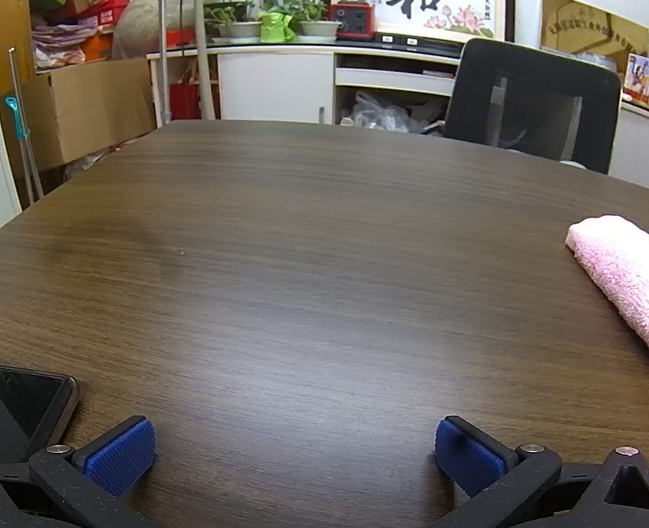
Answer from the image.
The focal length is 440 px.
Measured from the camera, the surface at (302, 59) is 133 centimeters away.
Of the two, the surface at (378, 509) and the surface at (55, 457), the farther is the surface at (378, 509).
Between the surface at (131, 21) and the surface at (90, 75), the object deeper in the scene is the surface at (131, 21).
